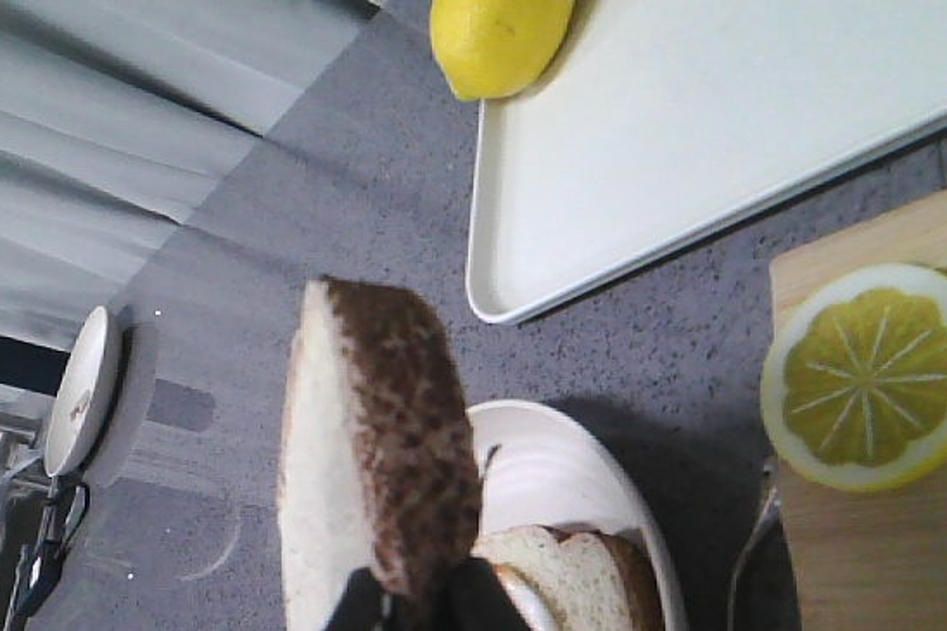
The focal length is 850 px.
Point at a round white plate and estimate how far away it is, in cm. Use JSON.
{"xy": [82, 401], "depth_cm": 104.5}
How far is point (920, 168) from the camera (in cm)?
23.8
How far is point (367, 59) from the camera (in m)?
0.62
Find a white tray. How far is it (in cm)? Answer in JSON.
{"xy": [678, 116], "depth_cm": 32.5}
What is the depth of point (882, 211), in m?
0.24
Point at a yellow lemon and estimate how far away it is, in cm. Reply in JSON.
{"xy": [493, 44], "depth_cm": 38.3}
